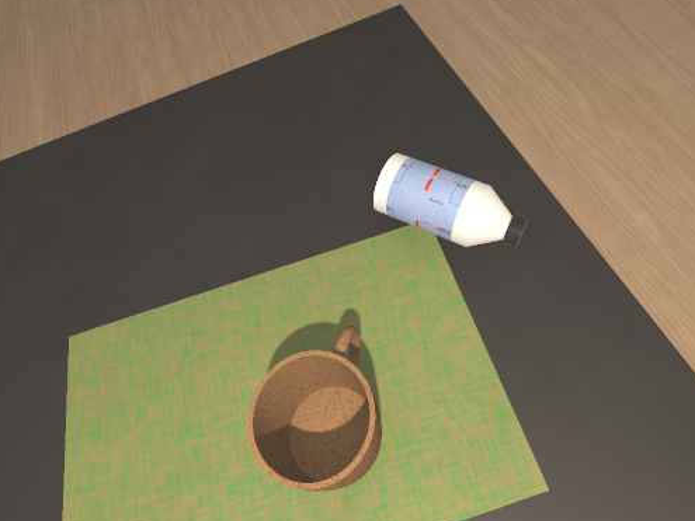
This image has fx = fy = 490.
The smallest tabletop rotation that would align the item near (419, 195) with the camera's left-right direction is 30°.
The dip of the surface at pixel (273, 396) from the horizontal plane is 89°.
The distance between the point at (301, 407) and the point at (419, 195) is 22.2 cm.
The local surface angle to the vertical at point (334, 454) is 90°.
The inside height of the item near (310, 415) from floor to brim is 8.9 cm.
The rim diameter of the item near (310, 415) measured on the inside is 8.5 cm.
